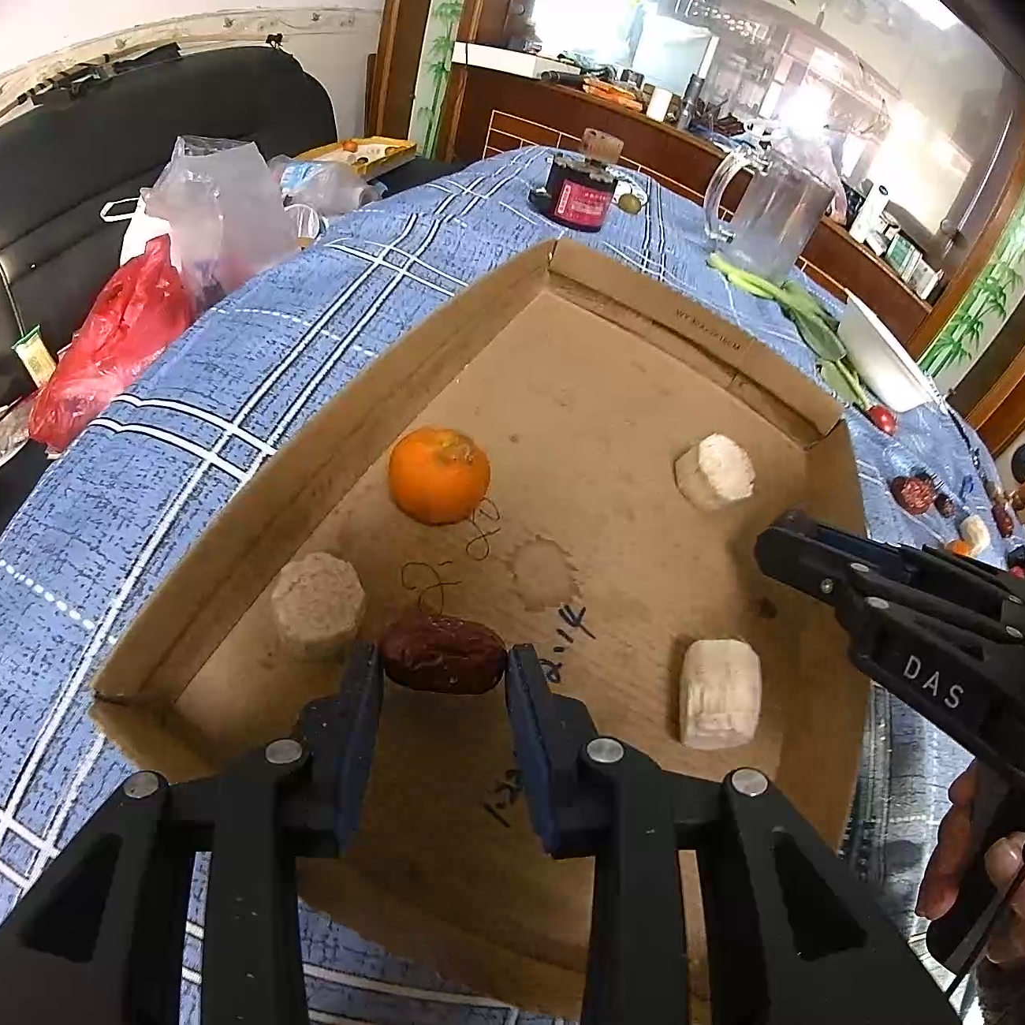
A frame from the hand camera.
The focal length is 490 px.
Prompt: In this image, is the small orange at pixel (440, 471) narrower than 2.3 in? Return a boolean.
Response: True

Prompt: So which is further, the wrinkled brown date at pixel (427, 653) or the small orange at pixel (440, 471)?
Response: The small orange.

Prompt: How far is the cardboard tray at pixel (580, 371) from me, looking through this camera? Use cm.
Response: 22.4 cm.

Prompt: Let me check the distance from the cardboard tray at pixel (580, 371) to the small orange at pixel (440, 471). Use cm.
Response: 12.1 cm.

